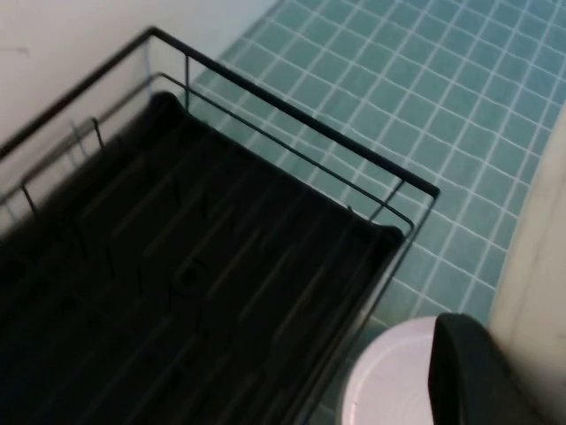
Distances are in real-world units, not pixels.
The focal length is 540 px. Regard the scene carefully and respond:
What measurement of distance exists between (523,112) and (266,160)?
336mm

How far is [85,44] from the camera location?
1.513ft

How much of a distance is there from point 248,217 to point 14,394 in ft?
0.821

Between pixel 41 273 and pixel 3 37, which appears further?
pixel 41 273

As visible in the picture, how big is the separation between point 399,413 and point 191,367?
177 millimetres

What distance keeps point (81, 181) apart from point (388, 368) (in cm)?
34.2

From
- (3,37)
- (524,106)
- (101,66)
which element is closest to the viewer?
(3,37)

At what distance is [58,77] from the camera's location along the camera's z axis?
1.497 ft

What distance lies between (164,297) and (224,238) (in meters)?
0.080

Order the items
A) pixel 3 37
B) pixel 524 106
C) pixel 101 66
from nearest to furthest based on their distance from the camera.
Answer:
pixel 3 37 < pixel 101 66 < pixel 524 106

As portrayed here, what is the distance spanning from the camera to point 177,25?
55.2 centimetres

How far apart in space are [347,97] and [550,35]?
1.111 ft

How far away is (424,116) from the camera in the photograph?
643 millimetres

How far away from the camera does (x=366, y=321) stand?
0.489m

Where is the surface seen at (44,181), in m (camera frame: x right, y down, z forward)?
(-0.227, -0.034, 0.511)

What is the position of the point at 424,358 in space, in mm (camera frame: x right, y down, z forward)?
(121, 122, 470)

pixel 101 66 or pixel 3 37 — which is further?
pixel 101 66

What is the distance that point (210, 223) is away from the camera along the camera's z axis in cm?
53.1

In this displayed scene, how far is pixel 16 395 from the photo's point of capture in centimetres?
43.3

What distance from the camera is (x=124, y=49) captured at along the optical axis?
1.624 feet

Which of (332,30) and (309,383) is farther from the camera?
(332,30)

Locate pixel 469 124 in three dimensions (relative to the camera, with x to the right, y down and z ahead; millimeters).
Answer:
(220, -111, 647)

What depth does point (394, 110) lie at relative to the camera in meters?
0.641
